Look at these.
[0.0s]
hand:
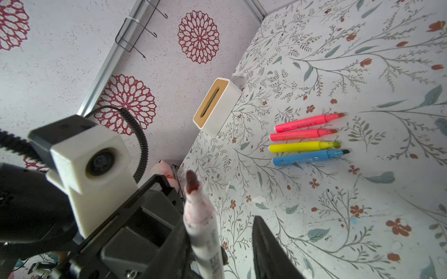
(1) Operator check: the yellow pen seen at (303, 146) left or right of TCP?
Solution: Right
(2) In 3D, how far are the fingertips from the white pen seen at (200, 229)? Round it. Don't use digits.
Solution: Three centimetres
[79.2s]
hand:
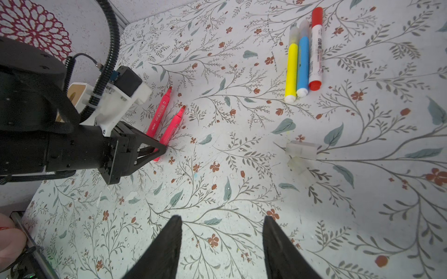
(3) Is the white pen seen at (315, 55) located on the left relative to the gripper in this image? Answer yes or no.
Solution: No
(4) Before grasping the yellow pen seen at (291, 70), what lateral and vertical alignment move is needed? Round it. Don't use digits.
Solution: Right eleven centimetres and up six centimetres
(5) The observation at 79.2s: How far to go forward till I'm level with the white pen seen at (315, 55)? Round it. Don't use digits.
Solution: Nineteen centimetres
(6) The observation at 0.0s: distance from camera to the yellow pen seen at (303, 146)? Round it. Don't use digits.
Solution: Twenty-seven centimetres
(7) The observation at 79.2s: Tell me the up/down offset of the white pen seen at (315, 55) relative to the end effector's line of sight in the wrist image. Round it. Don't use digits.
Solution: Up eight centimetres
